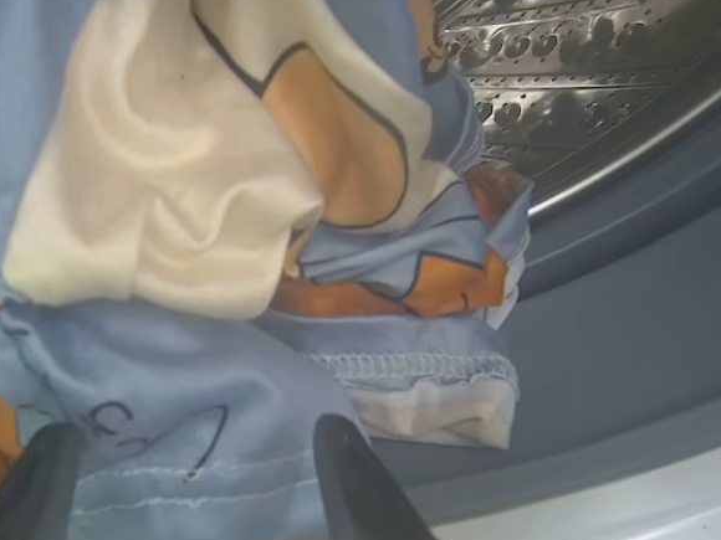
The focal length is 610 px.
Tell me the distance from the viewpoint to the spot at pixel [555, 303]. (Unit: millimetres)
190 mm.
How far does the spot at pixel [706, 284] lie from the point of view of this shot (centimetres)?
17.2 cm.
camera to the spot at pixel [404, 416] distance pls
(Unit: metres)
0.155 m.
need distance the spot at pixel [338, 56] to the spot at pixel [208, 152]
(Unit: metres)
0.028 m.
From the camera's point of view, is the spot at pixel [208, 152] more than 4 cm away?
Yes.
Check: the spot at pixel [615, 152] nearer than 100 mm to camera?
No.
